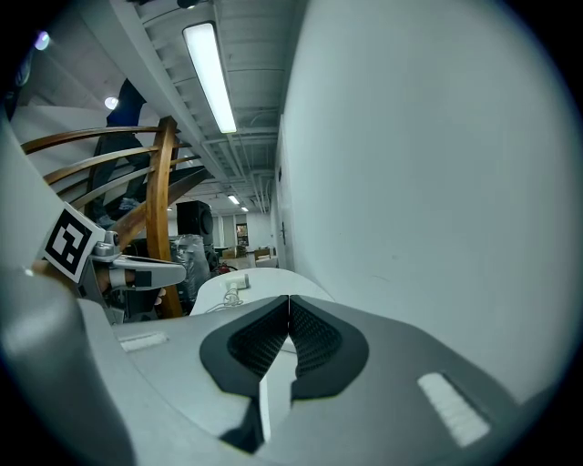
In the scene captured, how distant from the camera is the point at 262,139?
65.63 inches

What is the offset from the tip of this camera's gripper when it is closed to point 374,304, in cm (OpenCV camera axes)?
(19.9, 11.5, 15.2)

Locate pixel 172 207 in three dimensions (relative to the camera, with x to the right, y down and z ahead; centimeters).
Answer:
(-415.2, -80.5, 404.0)

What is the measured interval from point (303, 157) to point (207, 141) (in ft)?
5.495

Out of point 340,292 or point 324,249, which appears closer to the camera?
point 340,292

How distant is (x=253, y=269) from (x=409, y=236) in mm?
947

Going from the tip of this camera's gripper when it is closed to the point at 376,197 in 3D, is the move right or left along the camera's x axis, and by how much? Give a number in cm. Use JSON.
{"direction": "right", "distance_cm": 18.1}

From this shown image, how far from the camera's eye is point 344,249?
38.5 cm

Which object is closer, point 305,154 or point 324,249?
point 324,249

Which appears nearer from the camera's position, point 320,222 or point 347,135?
point 347,135

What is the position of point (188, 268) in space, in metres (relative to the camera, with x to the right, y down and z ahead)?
(-1.193, 0.455, 1.391)

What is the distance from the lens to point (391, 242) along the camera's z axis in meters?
0.218

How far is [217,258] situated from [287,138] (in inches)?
105.94

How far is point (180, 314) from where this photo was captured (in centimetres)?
101.2

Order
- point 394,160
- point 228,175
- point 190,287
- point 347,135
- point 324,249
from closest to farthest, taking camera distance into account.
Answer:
point 394,160, point 347,135, point 324,249, point 190,287, point 228,175

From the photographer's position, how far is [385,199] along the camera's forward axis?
8.74 inches

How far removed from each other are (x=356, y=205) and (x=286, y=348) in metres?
0.387

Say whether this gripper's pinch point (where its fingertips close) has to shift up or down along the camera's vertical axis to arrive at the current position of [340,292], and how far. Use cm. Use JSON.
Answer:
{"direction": "down", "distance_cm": 15.8}

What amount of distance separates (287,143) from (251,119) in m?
0.961

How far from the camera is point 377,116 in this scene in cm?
19.0

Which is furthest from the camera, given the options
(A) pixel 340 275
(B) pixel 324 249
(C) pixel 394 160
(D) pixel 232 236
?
(D) pixel 232 236

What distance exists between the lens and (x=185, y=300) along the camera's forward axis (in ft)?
4.477

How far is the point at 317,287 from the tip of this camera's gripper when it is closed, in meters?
0.547

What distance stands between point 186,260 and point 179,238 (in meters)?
0.266

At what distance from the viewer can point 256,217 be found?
13.549ft

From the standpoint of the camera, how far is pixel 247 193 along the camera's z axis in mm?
3689

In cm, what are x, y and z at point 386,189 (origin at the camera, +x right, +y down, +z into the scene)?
(17.8, -7.3, 21.6)
